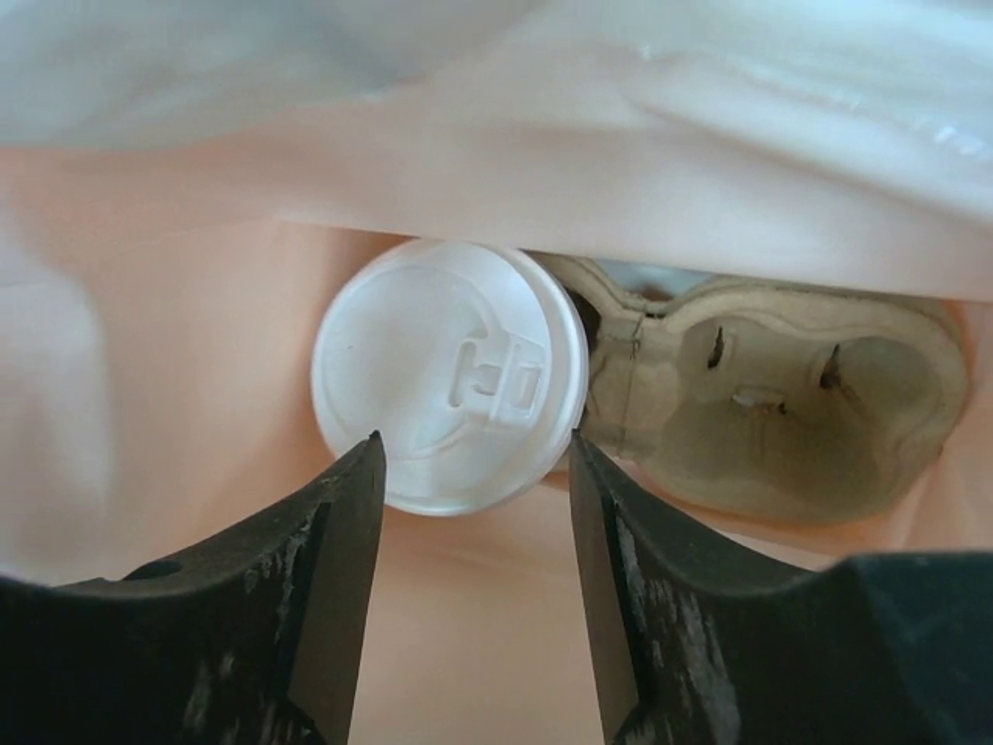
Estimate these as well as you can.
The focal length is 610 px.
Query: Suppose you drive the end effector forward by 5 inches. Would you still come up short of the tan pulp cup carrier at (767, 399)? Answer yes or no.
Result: no
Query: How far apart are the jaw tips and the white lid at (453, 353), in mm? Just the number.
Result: 41
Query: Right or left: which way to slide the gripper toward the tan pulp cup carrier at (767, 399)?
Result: right
